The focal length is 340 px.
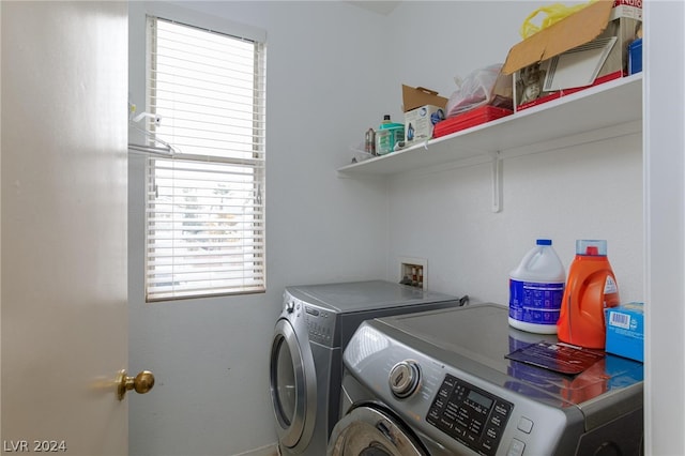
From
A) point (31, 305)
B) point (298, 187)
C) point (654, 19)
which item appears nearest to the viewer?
point (31, 305)

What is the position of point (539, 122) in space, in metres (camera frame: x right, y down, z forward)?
(0.69, -0.37, 1.18)

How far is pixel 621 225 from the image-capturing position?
1.19 meters

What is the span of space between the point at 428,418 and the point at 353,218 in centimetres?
160

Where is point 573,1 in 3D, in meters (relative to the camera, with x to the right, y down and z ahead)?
(0.89, -0.87, 1.30)

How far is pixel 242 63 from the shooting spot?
6.59ft

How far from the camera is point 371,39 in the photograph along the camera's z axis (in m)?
2.38

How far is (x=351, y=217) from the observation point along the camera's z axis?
7.55 ft

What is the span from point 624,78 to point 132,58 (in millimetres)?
2042

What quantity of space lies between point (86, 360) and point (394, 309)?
114 cm

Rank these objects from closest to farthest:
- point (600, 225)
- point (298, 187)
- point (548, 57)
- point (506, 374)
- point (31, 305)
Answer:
point (31, 305) → point (506, 374) → point (548, 57) → point (600, 225) → point (298, 187)

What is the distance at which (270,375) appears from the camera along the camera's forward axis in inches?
77.7

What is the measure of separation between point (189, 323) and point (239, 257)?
439mm

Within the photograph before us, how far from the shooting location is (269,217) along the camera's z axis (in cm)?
204

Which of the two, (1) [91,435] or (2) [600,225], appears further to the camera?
(2) [600,225]

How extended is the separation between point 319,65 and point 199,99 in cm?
79

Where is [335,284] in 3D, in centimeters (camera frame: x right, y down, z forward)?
(-4, 36, 216)

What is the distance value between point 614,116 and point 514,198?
51 centimetres

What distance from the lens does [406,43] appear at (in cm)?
225

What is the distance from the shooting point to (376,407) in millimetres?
948

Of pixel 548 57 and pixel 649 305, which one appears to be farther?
pixel 548 57

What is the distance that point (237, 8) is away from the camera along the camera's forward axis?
6.43 ft

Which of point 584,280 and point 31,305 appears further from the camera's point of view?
point 584,280
